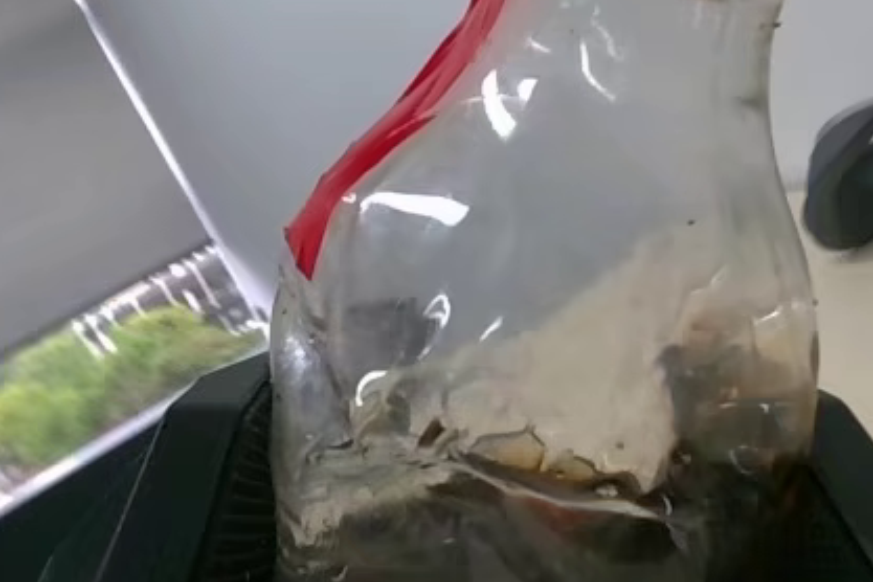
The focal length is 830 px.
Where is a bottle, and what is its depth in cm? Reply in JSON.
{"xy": [440, 580], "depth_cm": 7.1}
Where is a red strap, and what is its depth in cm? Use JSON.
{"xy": [455, 55], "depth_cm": 7.2}
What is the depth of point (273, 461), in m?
0.075
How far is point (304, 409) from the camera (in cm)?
7.3
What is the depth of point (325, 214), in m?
0.074
